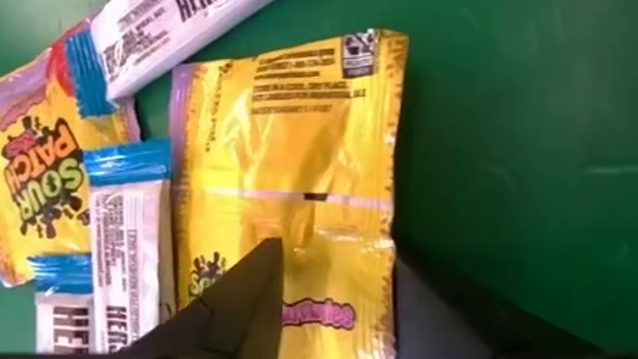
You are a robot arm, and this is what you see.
(1) Can you tell how far the Sour Patch packet at pixel (28,183) is from the camera?
A) 23.4 cm
B) 9.1 cm
C) 37.6 cm
D) 14.6 cm
Solution: D)
(2) I need the depth offset of the point at (28,117) relative to the point at (474,25), please.
A) 2.4 cm
B) 4.9 cm
Solution: B)
(3) Camera distance of the yellow packet at pixel (282,153)?
A) 10.4 cm
B) 19.9 cm
Solution: A)
(4) Distance of the point at (82,2) from the lens?
A) 4.6 cm
B) 8.3 cm
C) 15.1 cm
Solution: C)
(5) Find the depth of the point at (614,297).
A) 8.5 cm
B) 13.6 cm
Solution: A)
(6) Which object, the point at (637,46) or the point at (290,49), has more distance to the camera?
A) the point at (290,49)
B) the point at (637,46)
Solution: A)
